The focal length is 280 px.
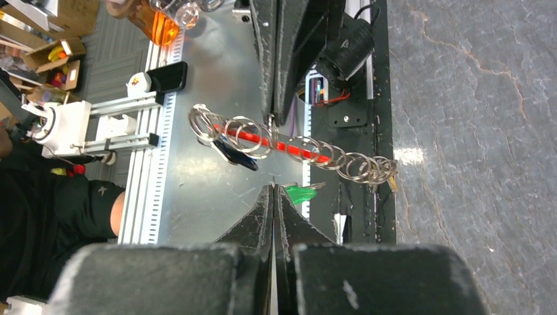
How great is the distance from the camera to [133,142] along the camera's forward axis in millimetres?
694

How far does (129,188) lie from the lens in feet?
2.29

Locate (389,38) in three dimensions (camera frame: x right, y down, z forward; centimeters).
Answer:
(20.7, -22.2, 52.1)

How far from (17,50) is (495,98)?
313.4cm

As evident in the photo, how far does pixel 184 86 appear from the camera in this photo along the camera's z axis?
701 millimetres

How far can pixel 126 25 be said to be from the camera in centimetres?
225.1

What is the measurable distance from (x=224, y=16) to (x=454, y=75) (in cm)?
53.3

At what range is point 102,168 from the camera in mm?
2004

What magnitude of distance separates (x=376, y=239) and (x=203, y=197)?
35.3cm

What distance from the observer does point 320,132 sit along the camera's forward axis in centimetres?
53.0

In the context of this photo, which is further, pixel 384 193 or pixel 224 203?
pixel 224 203

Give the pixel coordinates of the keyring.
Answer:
(300, 139)

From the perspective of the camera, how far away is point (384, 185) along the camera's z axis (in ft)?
1.57

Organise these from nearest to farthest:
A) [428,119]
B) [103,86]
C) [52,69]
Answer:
[428,119], [103,86], [52,69]

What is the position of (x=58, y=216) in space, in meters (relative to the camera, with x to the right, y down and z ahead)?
(-0.623, 0.167, 0.796)

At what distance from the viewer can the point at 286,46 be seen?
0.489ft

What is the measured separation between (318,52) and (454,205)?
1.183 feet

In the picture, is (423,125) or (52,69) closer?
(423,125)
